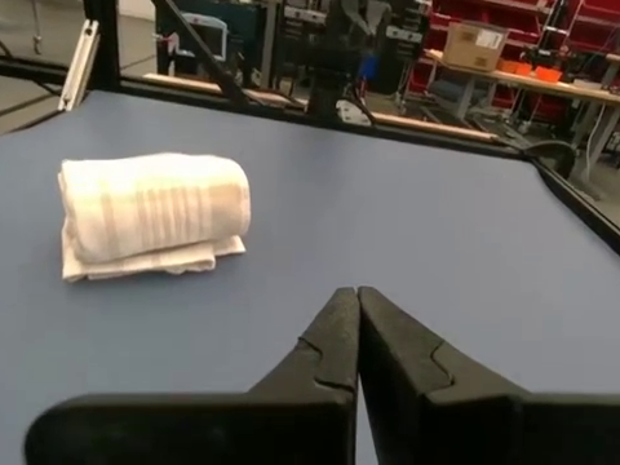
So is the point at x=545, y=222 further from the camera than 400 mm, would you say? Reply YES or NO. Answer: YES.
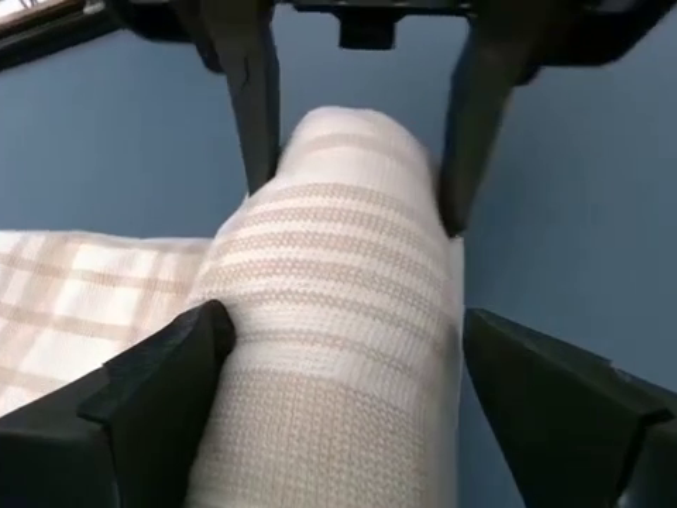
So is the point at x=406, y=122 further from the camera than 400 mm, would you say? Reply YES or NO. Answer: NO.
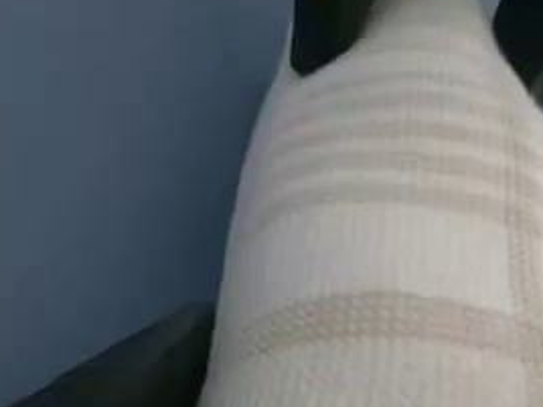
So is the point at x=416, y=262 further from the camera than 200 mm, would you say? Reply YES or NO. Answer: NO.
